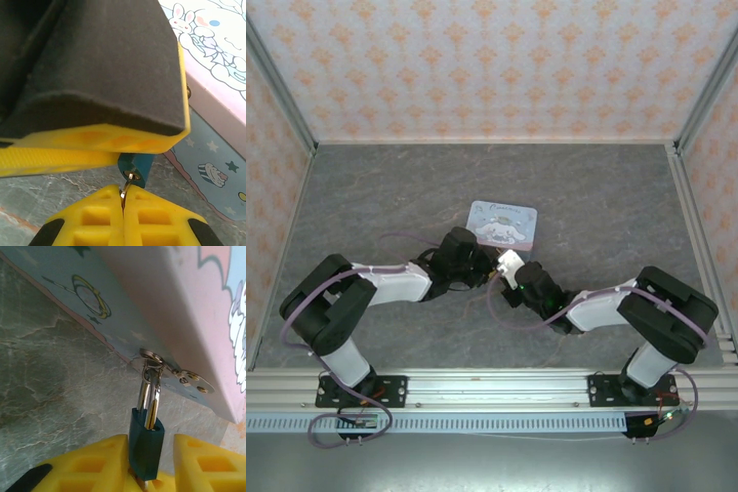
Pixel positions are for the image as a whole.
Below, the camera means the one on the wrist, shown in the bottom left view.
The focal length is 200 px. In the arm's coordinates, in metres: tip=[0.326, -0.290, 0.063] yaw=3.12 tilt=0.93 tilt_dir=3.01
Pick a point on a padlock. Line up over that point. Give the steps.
Padlock: pixel (147, 446)
Going straight down, the gripper lands at: (83, 402)
Error right in the picture ≈ -0.006 m (measured in the arm's xy plane; from this camera angle, the point appears right of the landing spot)
Error up in the picture ≈ 0.008 m (measured in the arm's xy plane; from this camera angle, the point appears below the landing spot)
Picture right, in the arm's axes = (cos(yaw), sin(yaw)) = (cos(3.12), sin(3.12)) = (-1.000, 0.022)
Picture up, in the arm's axes = (-sin(yaw), cos(yaw)) = (-0.022, -1.000)
Move = error right × picture right + error up × picture up = -0.006 × (-1.000, 0.022) + 0.008 × (-0.022, -1.000) = (0.006, -0.008) m
Goal = tip + move = (0.326, -0.290) + (0.006, -0.008) = (0.332, -0.298) m
Distance to move = √(0.006² + (-0.008)²) = 0.010 m
Already lined up (within 0.02 m)? 0.010 < 0.02, so yes
